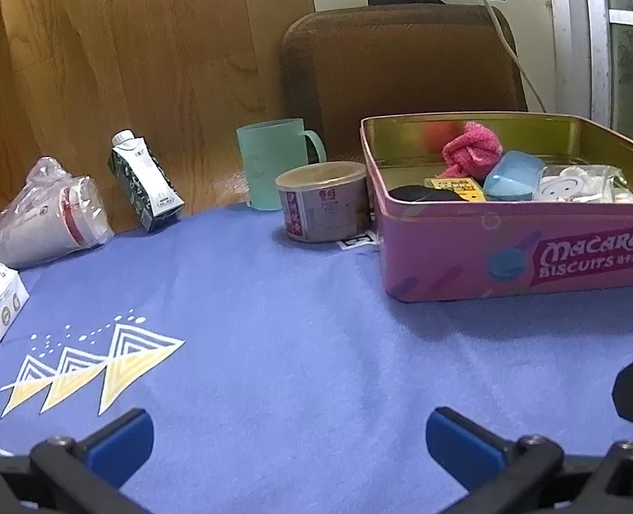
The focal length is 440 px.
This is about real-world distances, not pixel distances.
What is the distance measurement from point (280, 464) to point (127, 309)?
0.20 metres

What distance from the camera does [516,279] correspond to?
0.878ft

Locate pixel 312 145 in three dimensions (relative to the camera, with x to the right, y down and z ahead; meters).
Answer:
(-0.004, -0.128, 0.487)

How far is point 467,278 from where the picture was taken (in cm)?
27.0

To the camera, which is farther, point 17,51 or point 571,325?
point 17,51

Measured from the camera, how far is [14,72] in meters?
0.45

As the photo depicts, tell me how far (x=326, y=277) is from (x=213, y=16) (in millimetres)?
392

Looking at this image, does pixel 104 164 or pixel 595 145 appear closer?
pixel 595 145

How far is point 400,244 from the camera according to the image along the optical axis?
0.27 m

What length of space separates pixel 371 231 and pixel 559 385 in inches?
8.88

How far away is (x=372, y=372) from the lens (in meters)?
0.23

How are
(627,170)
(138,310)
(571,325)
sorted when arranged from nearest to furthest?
(571,325) < (138,310) < (627,170)

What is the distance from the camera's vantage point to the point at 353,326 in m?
0.27

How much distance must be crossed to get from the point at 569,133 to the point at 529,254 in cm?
35.1

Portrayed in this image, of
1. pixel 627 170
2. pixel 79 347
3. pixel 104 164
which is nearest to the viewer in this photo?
pixel 79 347

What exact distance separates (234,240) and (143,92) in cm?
26.6

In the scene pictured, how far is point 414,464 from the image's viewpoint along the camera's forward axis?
6.81 inches

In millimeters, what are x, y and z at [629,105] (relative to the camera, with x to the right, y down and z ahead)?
(497, -258, 534)

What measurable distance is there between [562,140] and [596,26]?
26.4 centimetres

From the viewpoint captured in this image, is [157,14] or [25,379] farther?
[157,14]

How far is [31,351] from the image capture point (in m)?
0.29

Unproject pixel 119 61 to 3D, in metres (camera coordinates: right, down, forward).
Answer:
(-0.249, -0.262, 0.485)

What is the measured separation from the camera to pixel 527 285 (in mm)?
270
